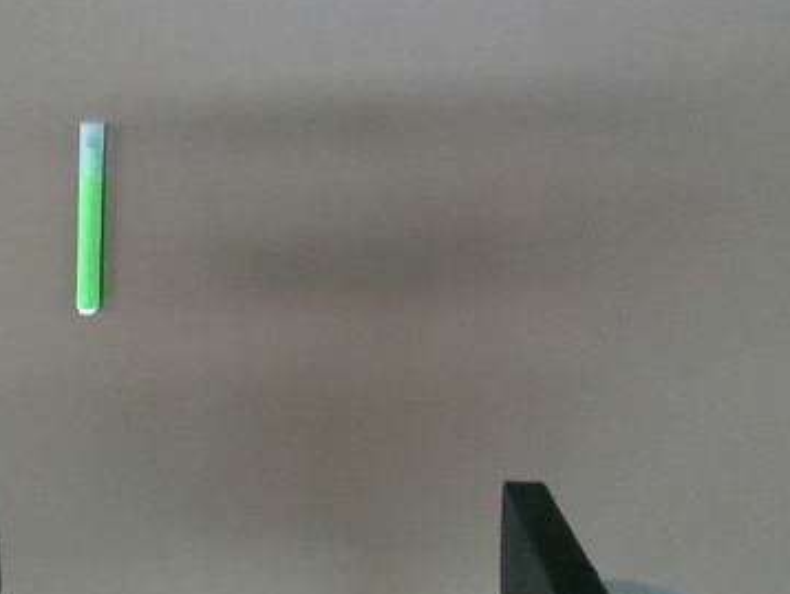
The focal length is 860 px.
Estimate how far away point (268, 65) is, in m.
0.531
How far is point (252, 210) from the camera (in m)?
0.560
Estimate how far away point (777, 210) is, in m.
0.524
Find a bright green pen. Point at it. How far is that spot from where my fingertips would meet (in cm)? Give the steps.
Where the fingertips would meet: pixel (251, 500), depth: about 16.4 cm
Bright green pen: pixel (89, 133), depth: about 55.2 cm
Ahead = object depth - fingertip depth = 55.2 - 16.4 = 38.8 cm
Right of the fingertips: about -12.9 cm
Down from the fingertips: about -9.0 cm
Distance = sqrt(ahead^2 + right^2 + down^2) = sqrt(38.8^2 + (-12.9)^2 + (-9.0)^2) = 41.9 cm
